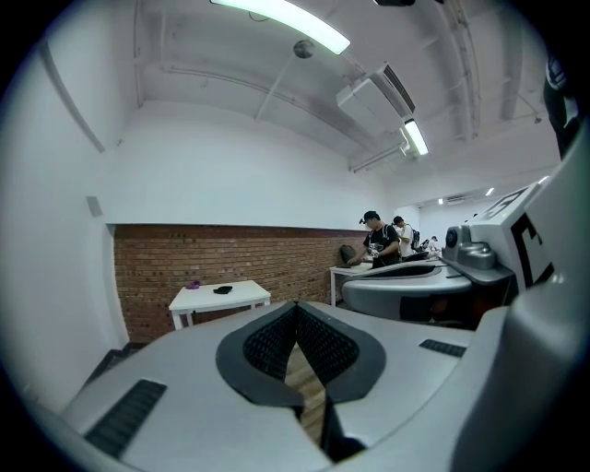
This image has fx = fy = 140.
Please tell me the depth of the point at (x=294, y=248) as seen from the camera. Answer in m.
2.082
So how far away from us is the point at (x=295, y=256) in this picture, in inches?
81.8
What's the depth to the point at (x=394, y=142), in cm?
235.6
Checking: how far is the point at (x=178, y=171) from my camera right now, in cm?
120.6
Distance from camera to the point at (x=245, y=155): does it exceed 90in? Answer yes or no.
no
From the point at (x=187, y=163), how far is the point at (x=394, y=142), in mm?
3826
